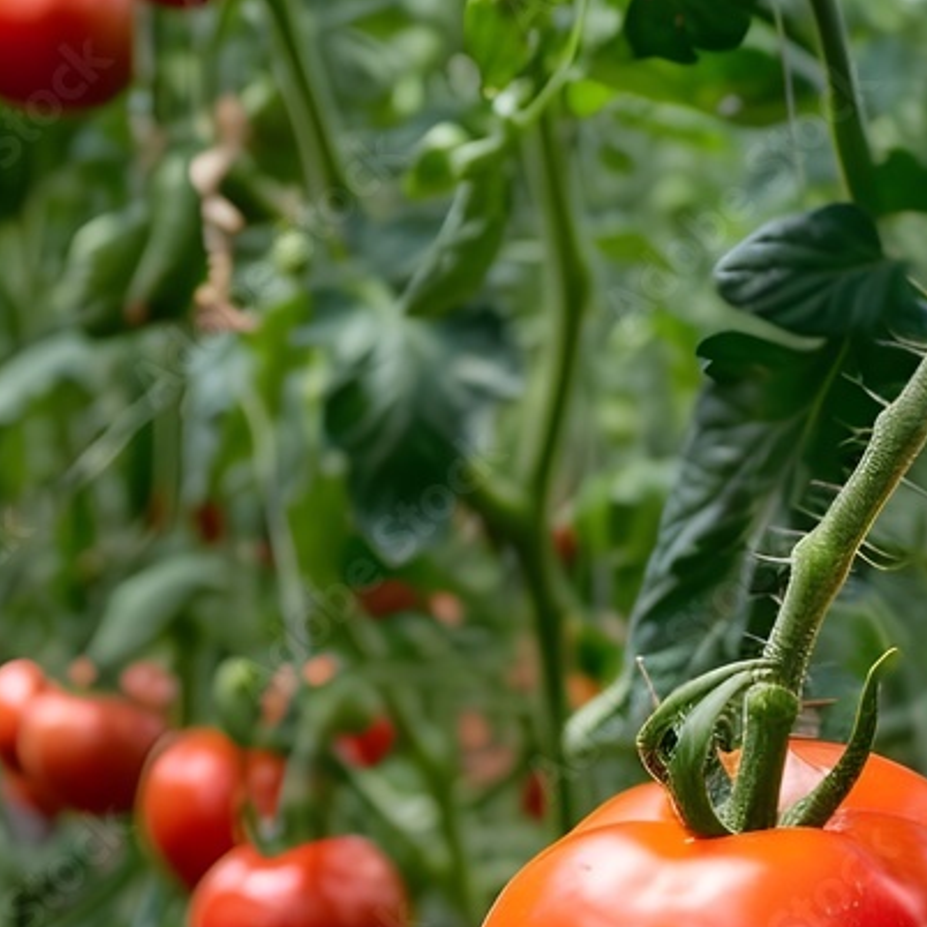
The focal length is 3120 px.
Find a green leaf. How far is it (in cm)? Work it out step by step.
Location: (413, 416)
Endpoints: (381, 556), (434, 321)
Size in pixels = √((434 - 381)² + (556 - 321)²) = 241 px
Actual size ≈ 5.9 cm
Distance from the camera = focal length × actual size / size in pixels = 3120 × 5.9 / 241 = 76.4 cm
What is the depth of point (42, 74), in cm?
92.8
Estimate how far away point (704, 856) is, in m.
0.45
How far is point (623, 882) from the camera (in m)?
0.45
